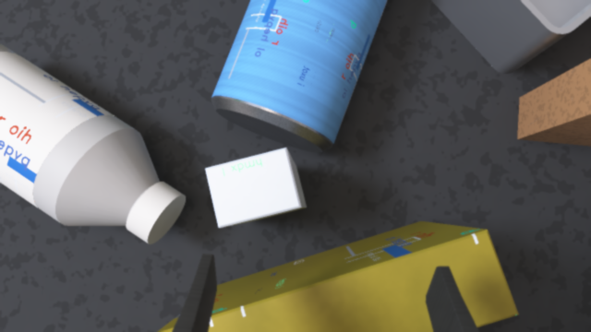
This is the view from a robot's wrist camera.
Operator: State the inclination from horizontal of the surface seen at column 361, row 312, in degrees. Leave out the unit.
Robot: 0
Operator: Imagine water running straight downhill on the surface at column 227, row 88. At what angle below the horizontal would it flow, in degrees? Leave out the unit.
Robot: 40
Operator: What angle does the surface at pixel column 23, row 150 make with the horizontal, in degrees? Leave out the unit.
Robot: 6
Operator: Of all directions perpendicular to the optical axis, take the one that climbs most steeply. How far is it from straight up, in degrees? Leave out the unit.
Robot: 83
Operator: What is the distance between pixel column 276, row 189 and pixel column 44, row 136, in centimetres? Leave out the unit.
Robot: 11.4
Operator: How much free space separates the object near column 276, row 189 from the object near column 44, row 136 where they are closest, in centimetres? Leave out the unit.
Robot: 2.6
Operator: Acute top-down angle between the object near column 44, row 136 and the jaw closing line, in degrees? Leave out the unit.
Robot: 29
